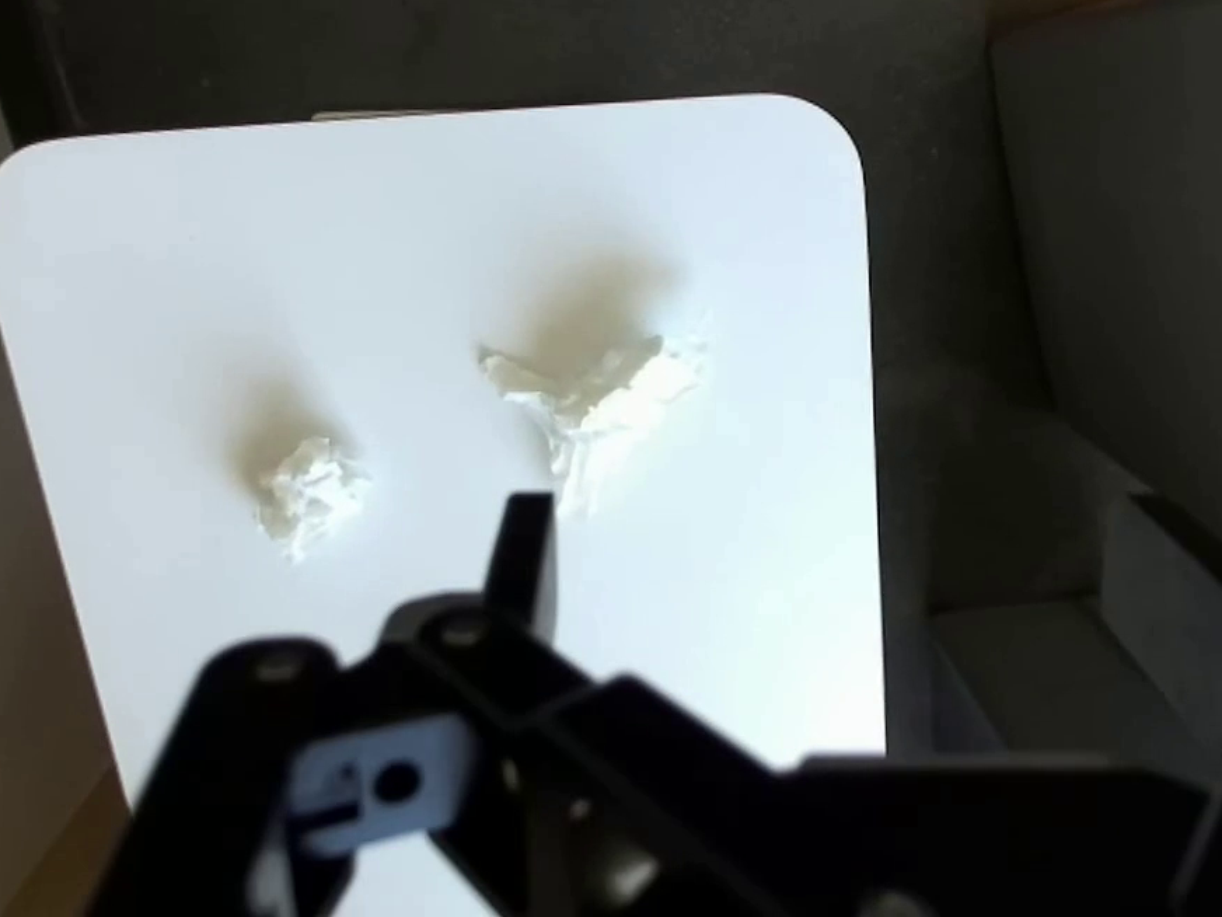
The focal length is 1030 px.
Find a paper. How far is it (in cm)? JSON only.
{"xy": [311, 494], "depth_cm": 41.9}
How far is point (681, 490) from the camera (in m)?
0.45
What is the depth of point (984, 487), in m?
1.16
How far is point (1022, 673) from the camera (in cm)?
105.8
